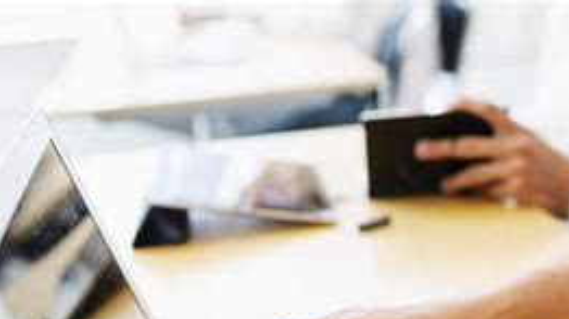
distance from camera to the black phone at pixel <400, 150> ... 115.9 cm
